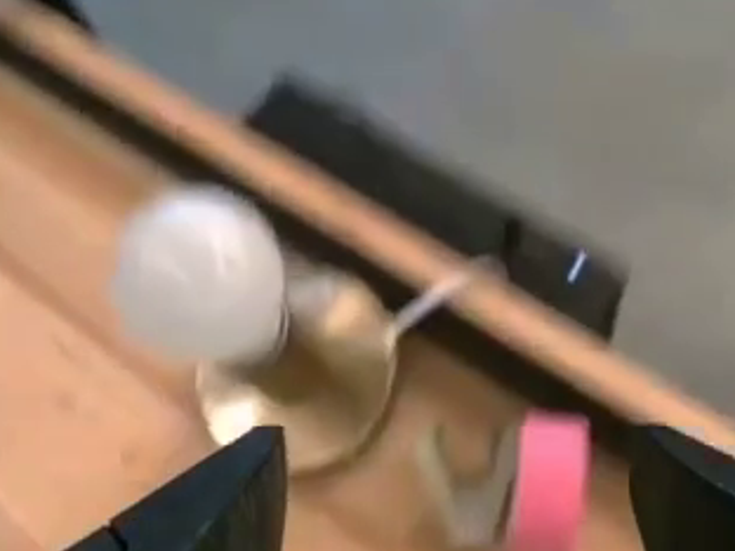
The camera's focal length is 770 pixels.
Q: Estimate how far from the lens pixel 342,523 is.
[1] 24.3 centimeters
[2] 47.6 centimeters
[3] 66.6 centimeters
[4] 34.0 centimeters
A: [4]
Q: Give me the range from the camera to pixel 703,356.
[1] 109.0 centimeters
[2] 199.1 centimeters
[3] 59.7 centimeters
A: [1]
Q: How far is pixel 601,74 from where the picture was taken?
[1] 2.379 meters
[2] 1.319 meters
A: [2]
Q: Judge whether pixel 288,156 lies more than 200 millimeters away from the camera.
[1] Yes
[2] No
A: [1]
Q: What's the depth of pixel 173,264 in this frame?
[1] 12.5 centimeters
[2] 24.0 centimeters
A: [2]
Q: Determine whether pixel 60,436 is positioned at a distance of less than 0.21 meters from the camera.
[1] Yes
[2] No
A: [2]
